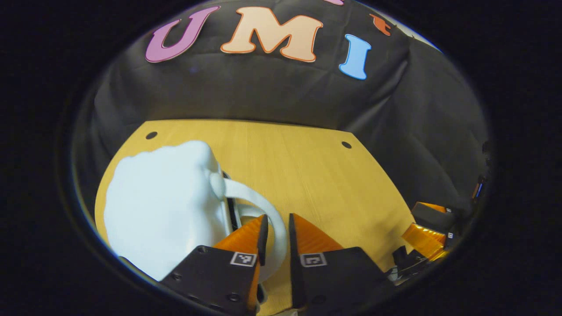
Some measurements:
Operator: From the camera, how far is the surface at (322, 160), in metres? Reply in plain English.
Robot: The distance from the camera to the surface at (322, 160) is 0.485 m.
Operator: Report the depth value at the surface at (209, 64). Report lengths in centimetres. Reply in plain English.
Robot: The surface at (209, 64) has a depth from the camera of 31.9 cm.
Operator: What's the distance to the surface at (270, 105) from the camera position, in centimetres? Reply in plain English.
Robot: The surface at (270, 105) sits 52.5 cm from the camera.
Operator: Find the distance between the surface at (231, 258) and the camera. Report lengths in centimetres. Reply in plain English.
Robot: Seen from the camera, the surface at (231, 258) lies at a depth of 6.0 cm.
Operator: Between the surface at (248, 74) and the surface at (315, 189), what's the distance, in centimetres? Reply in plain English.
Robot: A string stretched from the surface at (248, 74) to the surface at (315, 189) would measure 48.4 cm.
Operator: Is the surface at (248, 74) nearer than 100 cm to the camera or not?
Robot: Yes
